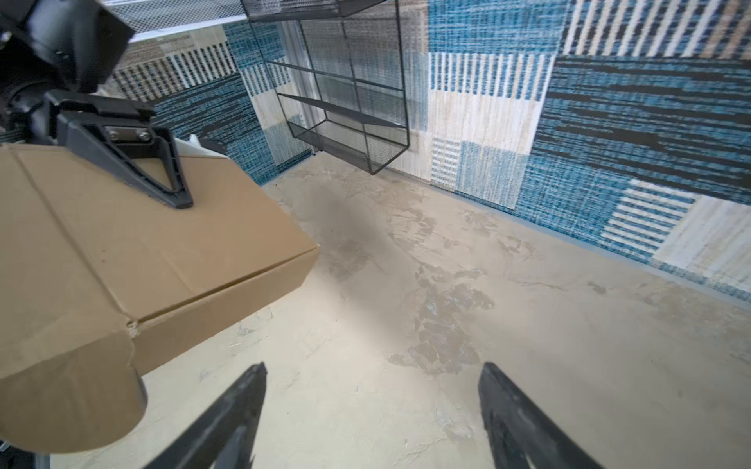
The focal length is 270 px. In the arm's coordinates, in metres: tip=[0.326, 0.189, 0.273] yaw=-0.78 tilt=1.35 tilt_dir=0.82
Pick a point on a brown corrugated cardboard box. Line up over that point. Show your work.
Brown corrugated cardboard box: at (126, 276)
Where the gripper would land: below the image
Error right in the image ≈ -0.129 m
Error up in the image ≈ 0.055 m
Image right, in the arm's axes = (cos(yaw), sin(yaw)) = (cos(-0.78), sin(-0.78)) = (0.711, -0.703)
Image up, in the arm's axes = (-sin(yaw), cos(yaw)) = (0.703, 0.711)
Move = error right · image right + error up · image up = -0.129 · (0.711, -0.703) + 0.055 · (0.703, 0.711) = (-0.053, 0.130) m
Target = tip + move = (0.326, 0.189) + (-0.053, 0.130) = (0.273, 0.319) m
Distance to move = √((-0.053)² + 0.130²) = 0.140 m
Lined up before the move (within 0.02 m)? 0.140 ≥ 0.02, so no
